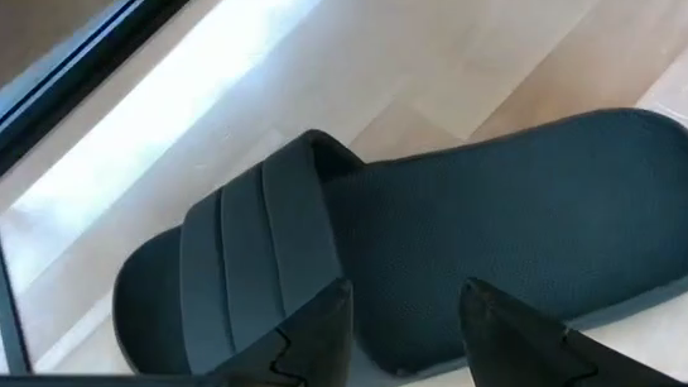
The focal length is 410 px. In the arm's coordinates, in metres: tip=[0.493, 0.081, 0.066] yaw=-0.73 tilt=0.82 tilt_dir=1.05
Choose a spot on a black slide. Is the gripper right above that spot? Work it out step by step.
Black slide: at (457, 262)
Where the gripper would land: (410, 324)
Error right in the picture ≈ 0.017 m
Error up in the picture ≈ 0.021 m
Picture right, in the arm's axes = (cos(yaw), sin(yaw)) = (cos(-0.73), sin(-0.73)) = (0.745, -0.667)
Picture up, in the arm's axes = (-sin(yaw), cos(yaw)) = (0.667, 0.745)
Move = error right × picture right + error up × picture up = 0.017 × (0.745, -0.667) + 0.021 × (0.667, 0.745) = (0.027, 0.004) m
New position = tip + move = (0.493, 0.081) + (0.027, 0.004) = (0.520, 0.085) m
Length of the move = √(0.027² + 0.004²) = 0.027 m
Lined up (within 0.02 m)? 0.027 ≥ 0.02, so no
